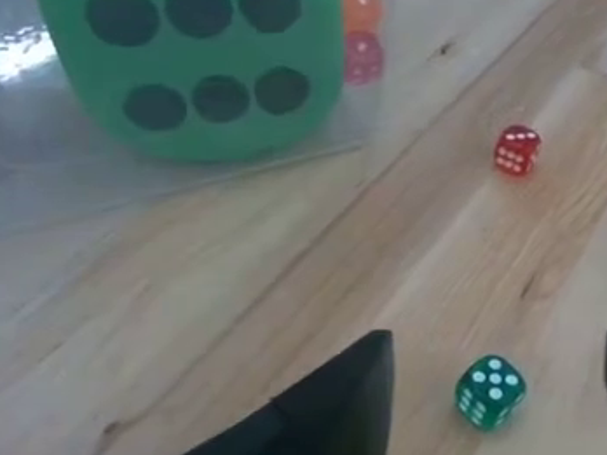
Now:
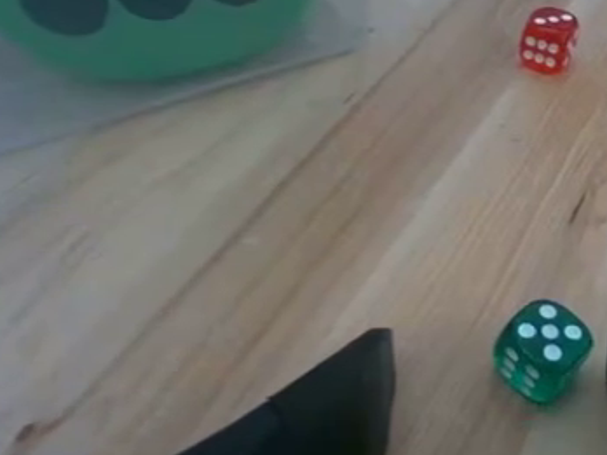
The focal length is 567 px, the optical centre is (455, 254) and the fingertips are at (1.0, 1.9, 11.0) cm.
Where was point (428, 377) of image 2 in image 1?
[406, 407]
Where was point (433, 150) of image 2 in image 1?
[421, 232]
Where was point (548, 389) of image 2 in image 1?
[491, 420]
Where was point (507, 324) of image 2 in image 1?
[465, 371]
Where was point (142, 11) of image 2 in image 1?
[210, 117]
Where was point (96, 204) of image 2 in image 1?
[161, 259]
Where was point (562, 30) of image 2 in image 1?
[527, 145]
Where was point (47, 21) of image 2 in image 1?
[140, 121]
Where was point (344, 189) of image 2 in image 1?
[352, 258]
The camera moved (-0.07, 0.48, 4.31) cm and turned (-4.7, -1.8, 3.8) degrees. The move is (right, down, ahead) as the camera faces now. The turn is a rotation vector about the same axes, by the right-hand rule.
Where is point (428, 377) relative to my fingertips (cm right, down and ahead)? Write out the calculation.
In image 1: (406, 407)
Lens distortion: small, but the shift is too small to rely on once the turn is undone
Estimated depth ~ 11.0 cm
Right of the camera = (x - centre x) * depth / focal length = (428 - 455) * 11.0 / 567 = -0.5 cm
Down from the camera = (y - centre y) * depth / focal length = (377 - 254) * 11.0 / 567 = 2.4 cm
From the fingertips = (right, down, depth) - fingertips = (-0.5, 2.4, 11.0) - (1.0, 1.9, 11.0) = (-1.5, 0.5, 0.0) cm
Between the fingers? yes
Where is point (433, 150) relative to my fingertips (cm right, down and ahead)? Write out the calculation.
In image 1: (421, 232)
Lens distortion: small
With the camera's turn undone = (421, 232) rotated by (4.7, 1.8, -3.8) degrees = (436, 187)
Parallax in y = 187 - 150 = 37 px
Pixels from centre = 187 - 254 = -67 px
Depth = (focal length * move down - pixels from centre * move ahead) / parallax = (567 * 0.48 - (-67) * 4.31) / 37 = (272.16 - (-288.77)) / 37 = 560.93 / 37 = 15.2 cm
Right of the camera = (x - centre x) * depth / focal length = (433 - 455) * 15.2 / 567 = -0.6 cm
Down from the camera = (y - centre y) * depth / focal length = (150 - 254) * 15.2 / 567 = -2.8 cm
From the fingertips = (right, down, depth) - fingertips = (-0.6, -2.8, 15.2) - (1.0, 1.9, 11.0) = (-1.6, -4.7, 4.2) cm
Between the fingers? no
